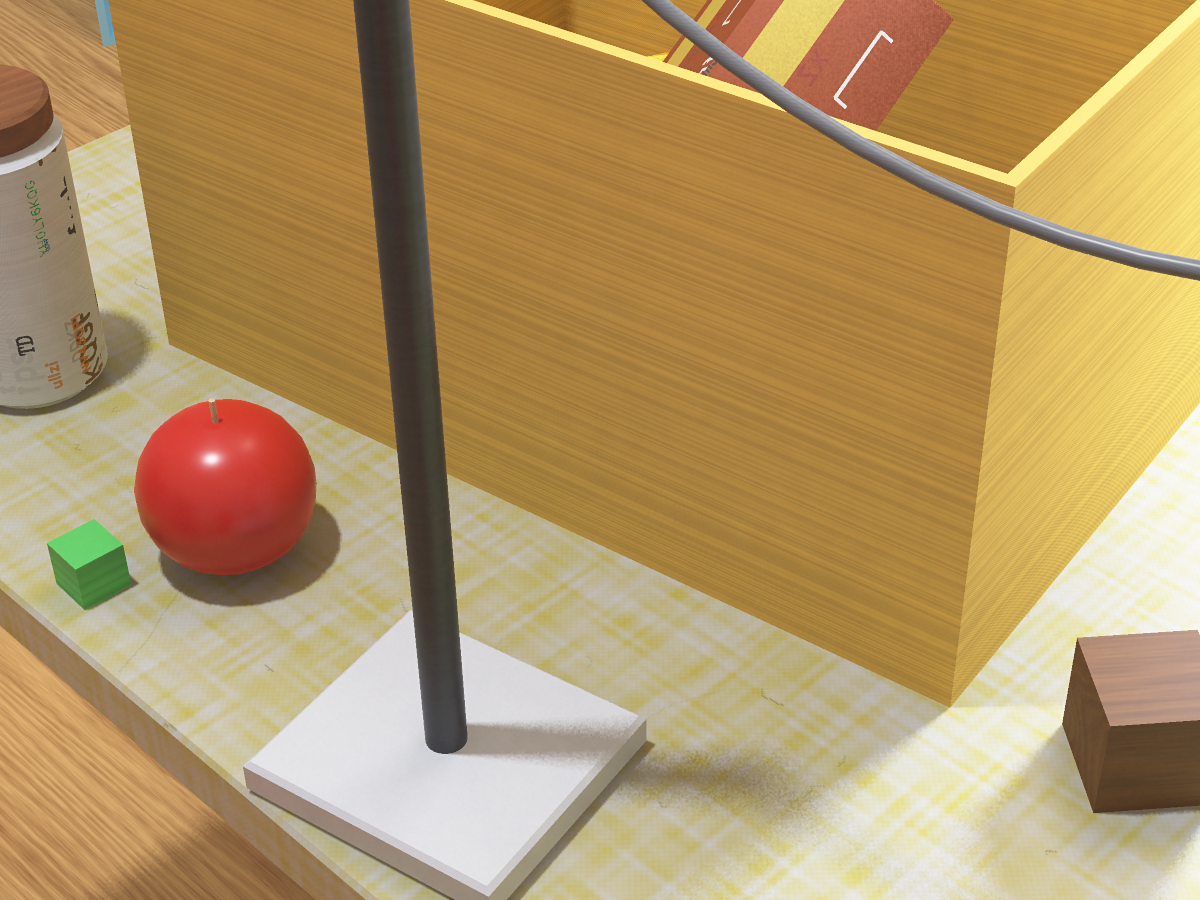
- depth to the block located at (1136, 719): 27.2 inches
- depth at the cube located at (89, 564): 31.3 inches
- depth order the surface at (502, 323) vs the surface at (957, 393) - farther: the surface at (502, 323)
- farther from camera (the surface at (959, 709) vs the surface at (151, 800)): the surface at (151, 800)
